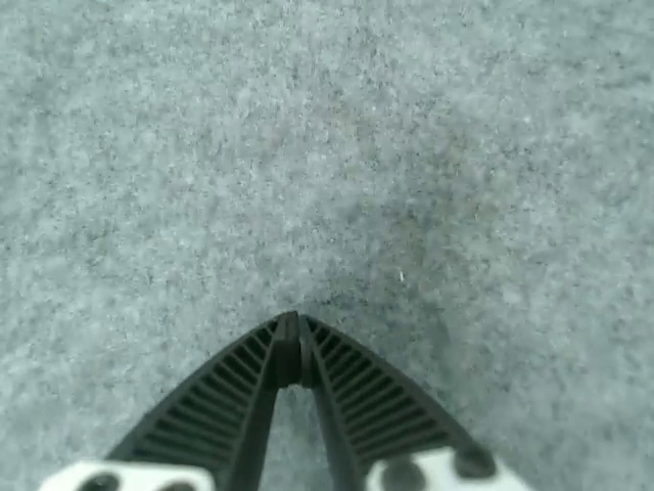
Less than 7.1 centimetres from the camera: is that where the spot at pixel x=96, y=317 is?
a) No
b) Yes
a
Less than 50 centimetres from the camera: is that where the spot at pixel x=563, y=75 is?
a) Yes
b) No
a
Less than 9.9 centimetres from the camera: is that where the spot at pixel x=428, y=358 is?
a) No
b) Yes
a
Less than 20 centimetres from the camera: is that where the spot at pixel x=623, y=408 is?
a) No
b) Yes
b
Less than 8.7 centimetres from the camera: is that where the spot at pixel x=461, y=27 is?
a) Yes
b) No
b
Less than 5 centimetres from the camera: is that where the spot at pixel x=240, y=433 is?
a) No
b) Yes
a
